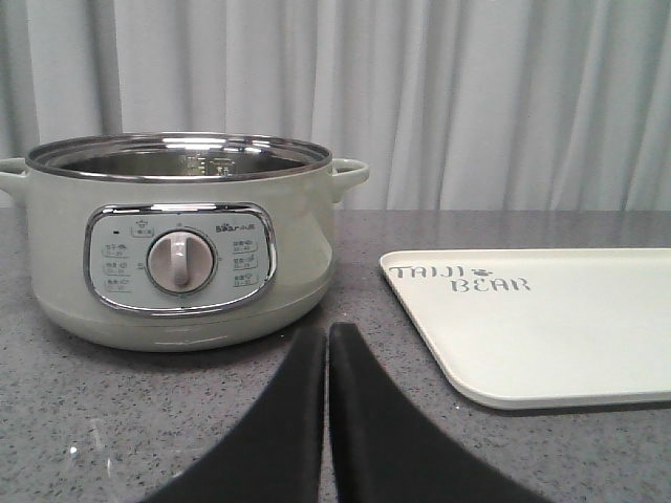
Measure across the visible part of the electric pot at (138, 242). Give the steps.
Physical size ≈ 22.4 cm
Opposite edges: (28, 242), (332, 242)
Apparent size = 332 - 28 = 304 px
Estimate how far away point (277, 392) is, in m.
0.086
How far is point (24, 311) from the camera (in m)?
0.443
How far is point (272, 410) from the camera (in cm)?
8.1
